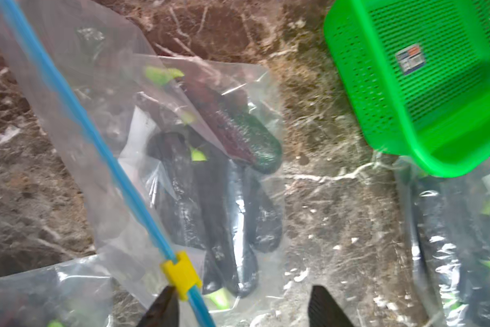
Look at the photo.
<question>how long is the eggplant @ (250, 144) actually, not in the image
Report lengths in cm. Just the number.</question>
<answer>14.3</answer>
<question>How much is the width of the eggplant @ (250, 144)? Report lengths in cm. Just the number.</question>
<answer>4.4</answer>
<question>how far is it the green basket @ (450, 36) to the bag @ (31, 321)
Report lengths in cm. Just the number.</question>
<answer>65.7</answer>
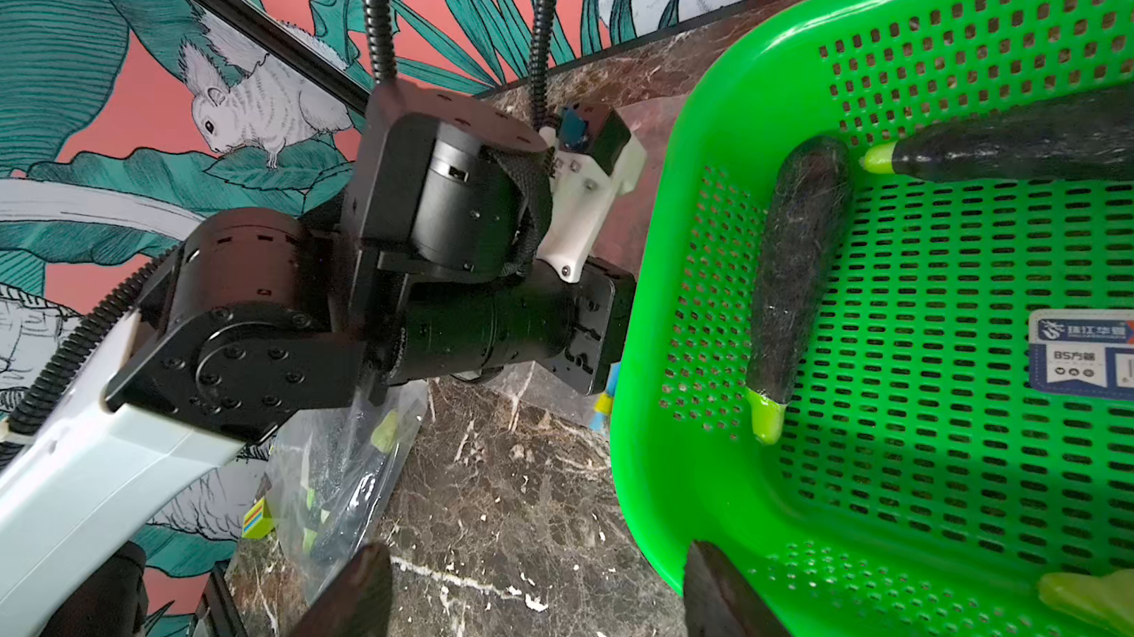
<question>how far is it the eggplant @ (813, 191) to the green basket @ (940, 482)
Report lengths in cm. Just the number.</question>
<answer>14.3</answer>
